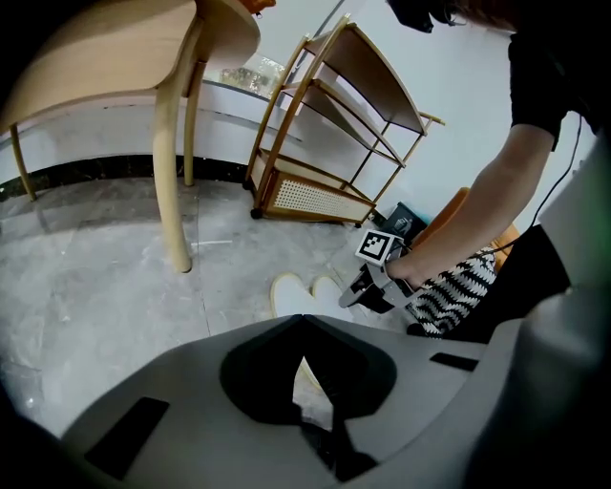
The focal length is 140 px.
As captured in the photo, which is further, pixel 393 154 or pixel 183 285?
pixel 393 154

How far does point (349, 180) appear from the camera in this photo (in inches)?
38.04

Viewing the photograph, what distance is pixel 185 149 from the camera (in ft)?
1.169

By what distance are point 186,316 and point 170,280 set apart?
8.8 centimetres

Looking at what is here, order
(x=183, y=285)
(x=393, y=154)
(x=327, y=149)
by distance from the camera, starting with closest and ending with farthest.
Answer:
1. (x=183, y=285)
2. (x=393, y=154)
3. (x=327, y=149)

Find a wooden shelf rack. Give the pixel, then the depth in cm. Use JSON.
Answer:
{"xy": [326, 142], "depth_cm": 67.2}

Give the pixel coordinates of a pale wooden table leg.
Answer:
[171,171]

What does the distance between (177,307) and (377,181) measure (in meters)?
1.411

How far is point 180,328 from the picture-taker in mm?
189

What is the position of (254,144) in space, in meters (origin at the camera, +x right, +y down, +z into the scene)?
(-0.200, -0.413, 0.509)

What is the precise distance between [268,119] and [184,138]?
327 mm

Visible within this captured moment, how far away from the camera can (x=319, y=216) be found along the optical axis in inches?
24.84

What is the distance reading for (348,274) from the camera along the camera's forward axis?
51.3 cm

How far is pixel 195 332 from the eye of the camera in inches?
7.77

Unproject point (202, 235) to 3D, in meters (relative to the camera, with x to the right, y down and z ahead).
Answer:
(-0.275, -0.025, 0.350)

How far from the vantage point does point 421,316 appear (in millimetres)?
497

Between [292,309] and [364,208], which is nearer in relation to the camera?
[292,309]

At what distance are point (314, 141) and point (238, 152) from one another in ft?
1.244

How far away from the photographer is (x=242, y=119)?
1.413 feet
